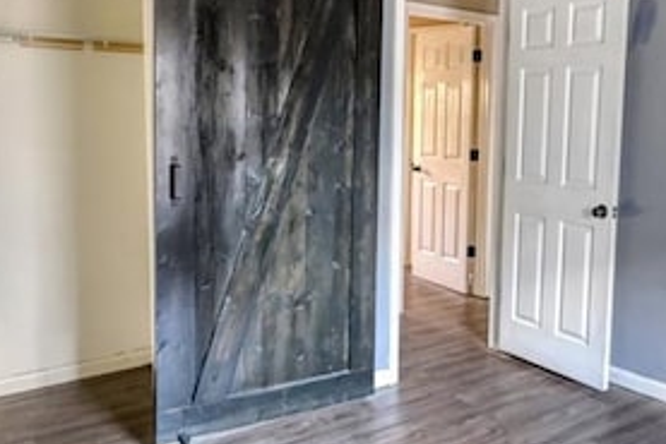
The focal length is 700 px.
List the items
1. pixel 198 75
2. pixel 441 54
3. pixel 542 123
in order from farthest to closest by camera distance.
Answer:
pixel 441 54 > pixel 542 123 > pixel 198 75

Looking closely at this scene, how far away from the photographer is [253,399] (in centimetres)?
331

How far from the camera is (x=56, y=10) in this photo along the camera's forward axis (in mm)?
3683

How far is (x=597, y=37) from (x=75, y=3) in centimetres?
265

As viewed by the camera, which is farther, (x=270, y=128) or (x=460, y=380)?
(x=460, y=380)

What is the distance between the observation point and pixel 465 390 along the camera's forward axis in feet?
12.0

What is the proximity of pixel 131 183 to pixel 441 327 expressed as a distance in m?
2.16

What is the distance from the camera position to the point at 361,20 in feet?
10.8

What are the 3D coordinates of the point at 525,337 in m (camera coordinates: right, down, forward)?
(1.14, 0.67, 3.97)

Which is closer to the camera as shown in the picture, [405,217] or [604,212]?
[604,212]

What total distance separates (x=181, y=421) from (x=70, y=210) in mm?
1352

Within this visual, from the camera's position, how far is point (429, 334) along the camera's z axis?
4.57 m

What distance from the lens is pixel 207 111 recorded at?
3.03m

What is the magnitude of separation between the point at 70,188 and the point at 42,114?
0.40 meters

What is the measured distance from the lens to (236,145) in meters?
3.11

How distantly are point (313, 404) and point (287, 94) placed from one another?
149 cm

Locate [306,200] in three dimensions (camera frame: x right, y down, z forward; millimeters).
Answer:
(-102, -106, 3319)

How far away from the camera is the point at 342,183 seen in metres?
3.40

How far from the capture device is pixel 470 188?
5389mm

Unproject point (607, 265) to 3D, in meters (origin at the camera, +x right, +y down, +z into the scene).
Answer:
(1.42, 0.22, 3.42)

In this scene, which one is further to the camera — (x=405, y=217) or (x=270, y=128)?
(x=405, y=217)

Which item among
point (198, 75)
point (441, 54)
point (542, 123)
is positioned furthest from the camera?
point (441, 54)

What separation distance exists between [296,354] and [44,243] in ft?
4.75
